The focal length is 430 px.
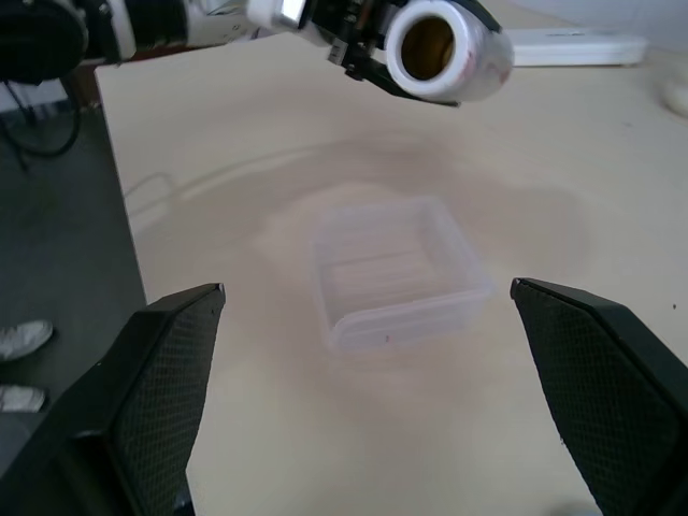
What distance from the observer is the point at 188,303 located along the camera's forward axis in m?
0.083

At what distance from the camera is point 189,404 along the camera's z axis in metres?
0.079

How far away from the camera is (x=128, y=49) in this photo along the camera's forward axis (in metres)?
0.303

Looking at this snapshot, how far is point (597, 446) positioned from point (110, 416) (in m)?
0.076

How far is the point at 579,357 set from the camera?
76 mm

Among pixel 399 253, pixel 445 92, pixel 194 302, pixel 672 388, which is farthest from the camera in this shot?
pixel 399 253

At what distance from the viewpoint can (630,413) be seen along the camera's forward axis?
63 millimetres

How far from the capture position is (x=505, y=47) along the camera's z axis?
0.259m

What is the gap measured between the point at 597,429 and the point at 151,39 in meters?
0.349

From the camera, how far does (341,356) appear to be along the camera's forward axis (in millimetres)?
281

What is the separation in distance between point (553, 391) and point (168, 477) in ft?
0.241

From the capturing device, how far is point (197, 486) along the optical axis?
23.4 cm

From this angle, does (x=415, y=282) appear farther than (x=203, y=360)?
Yes

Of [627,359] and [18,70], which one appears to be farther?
[18,70]

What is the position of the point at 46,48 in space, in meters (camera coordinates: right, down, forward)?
(-0.183, -0.130, 0.268)

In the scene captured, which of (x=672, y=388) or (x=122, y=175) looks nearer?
(x=672, y=388)

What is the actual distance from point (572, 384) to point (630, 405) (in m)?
0.015

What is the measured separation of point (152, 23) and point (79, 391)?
315mm

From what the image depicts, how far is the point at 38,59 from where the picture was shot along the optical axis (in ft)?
0.881

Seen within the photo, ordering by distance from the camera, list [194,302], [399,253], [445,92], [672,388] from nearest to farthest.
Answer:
[672,388], [194,302], [445,92], [399,253]

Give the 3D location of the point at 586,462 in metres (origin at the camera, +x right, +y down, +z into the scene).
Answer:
(0.044, 0.036, 0.073)

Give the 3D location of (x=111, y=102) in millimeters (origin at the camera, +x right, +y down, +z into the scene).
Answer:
(-306, -208, 578)
